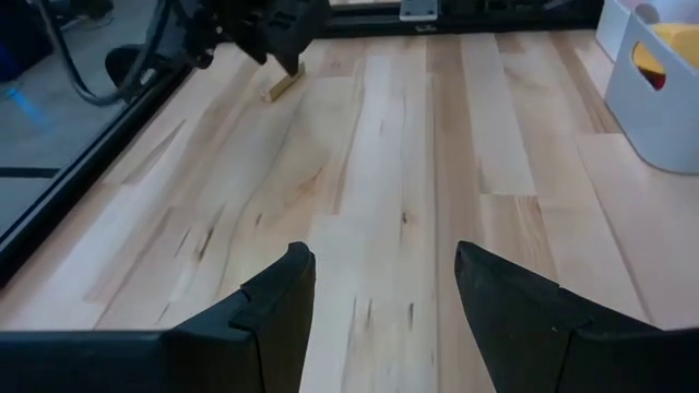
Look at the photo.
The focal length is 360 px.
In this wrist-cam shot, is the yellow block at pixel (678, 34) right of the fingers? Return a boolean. True
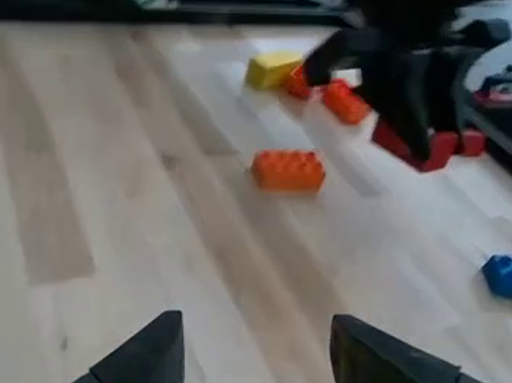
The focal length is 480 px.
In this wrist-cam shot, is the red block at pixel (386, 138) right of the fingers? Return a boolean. True
